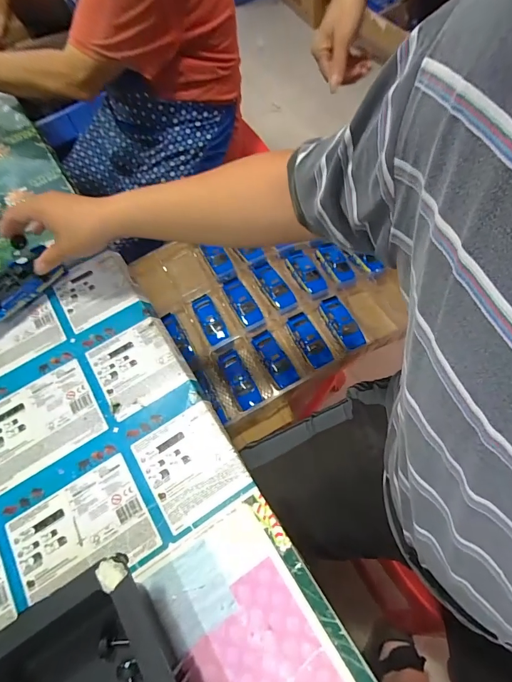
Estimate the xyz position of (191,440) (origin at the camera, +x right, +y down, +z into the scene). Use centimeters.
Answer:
(-7.4, 11.5, 43.2)

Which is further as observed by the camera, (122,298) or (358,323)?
(358,323)

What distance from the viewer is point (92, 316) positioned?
1.732 ft

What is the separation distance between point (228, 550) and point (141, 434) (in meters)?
0.16

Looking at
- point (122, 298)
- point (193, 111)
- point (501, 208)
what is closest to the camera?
point (501, 208)

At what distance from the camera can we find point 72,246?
471 mm

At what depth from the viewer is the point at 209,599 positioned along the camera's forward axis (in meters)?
0.36

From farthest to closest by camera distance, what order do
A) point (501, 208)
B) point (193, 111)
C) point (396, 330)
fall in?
1. point (193, 111)
2. point (396, 330)
3. point (501, 208)

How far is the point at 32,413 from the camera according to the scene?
1.536 feet

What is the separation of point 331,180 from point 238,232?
154mm

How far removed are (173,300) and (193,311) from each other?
0.245 feet

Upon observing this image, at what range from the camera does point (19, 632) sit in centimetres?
28.5

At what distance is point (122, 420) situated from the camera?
0.45 metres

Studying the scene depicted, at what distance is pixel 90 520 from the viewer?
0.40 metres

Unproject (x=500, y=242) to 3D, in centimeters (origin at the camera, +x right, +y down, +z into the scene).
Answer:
(11.9, -4.8, 18.3)

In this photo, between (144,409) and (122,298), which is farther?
(122,298)

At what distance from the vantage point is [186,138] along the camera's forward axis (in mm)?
892

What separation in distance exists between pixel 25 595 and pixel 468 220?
502 millimetres

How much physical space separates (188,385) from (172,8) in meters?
0.81

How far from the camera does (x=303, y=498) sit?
1.625 ft

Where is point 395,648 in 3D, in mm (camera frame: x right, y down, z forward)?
(289, 636, 777)

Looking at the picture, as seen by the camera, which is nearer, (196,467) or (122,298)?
(196,467)

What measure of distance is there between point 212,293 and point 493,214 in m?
0.74
